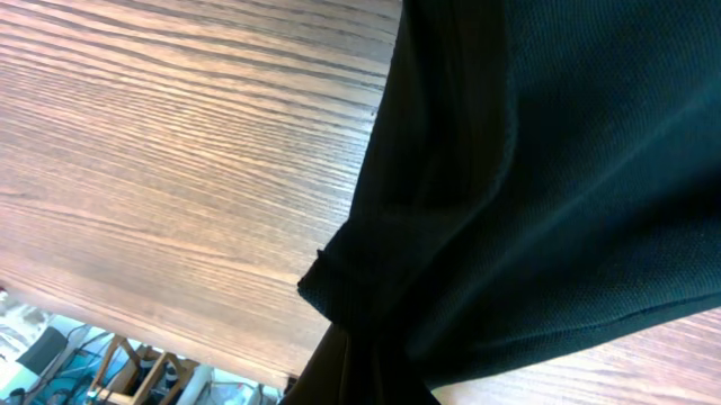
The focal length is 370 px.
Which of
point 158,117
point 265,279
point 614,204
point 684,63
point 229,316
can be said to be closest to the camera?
point 684,63

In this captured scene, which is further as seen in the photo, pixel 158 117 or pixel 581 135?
pixel 158 117

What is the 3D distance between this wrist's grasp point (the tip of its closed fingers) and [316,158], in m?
0.103

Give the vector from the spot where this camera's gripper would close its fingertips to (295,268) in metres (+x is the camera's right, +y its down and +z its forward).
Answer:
(-0.044, 0.010, 0.155)

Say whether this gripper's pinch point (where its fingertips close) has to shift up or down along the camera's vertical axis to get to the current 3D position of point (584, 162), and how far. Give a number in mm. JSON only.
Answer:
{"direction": "up", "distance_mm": 50}

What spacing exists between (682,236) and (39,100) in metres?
0.330

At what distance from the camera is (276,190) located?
20.3 cm

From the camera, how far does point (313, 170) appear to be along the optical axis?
0.608 feet

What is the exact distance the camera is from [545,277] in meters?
0.163

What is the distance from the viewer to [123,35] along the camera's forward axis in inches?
6.33

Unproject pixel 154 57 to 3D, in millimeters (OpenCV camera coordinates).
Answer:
(-94, -66, 165)

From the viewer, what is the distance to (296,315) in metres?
0.297

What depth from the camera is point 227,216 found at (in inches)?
9.09

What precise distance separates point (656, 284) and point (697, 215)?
0.034m

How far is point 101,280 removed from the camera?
14.12 inches

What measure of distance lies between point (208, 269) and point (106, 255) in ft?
0.364

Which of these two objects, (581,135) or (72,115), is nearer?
(581,135)

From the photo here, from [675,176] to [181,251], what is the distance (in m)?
0.296

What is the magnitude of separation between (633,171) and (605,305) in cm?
6.4

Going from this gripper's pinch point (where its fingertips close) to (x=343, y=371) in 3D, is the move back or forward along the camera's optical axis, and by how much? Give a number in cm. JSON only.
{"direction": "back", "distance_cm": 3.1}

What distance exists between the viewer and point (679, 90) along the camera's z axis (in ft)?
0.399

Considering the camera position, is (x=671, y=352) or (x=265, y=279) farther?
(x=265, y=279)

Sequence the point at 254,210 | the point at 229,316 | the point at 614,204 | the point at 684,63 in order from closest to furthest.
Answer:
the point at 684,63 < the point at 614,204 < the point at 254,210 < the point at 229,316

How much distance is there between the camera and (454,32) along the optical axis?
12.5cm

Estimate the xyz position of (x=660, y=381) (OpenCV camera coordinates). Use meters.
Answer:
(0.189, 0.113, 0.229)

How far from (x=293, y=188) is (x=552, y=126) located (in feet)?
0.415

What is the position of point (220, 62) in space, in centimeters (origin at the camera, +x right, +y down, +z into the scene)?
(-6.1, -6.1, 15.7)
